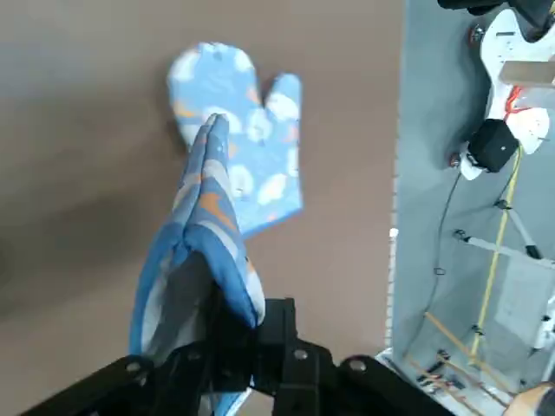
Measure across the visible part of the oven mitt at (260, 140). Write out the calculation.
True size ~ 27.0 cm
Opposite edges: (200, 43), (301, 205)
Size in pixels = sqrt((301 - 200)**2 + (205 - 43)**2) = 191 px
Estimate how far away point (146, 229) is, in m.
0.441
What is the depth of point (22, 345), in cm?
41.9
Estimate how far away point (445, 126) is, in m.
1.847
